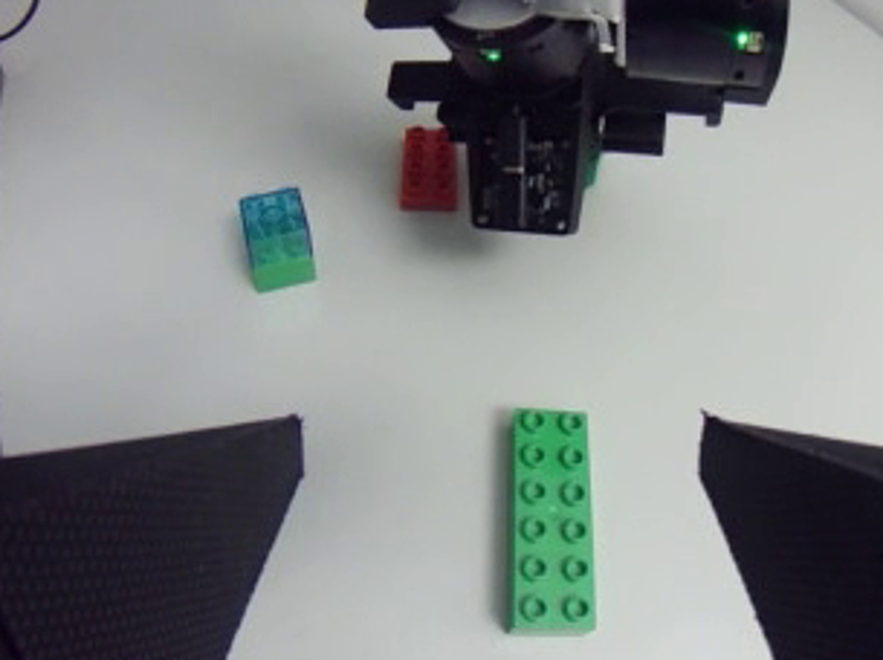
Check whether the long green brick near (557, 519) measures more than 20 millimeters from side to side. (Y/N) Y
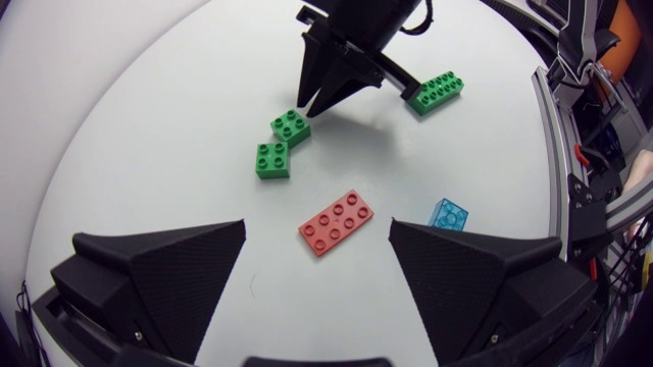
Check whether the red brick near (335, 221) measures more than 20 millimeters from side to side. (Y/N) Y
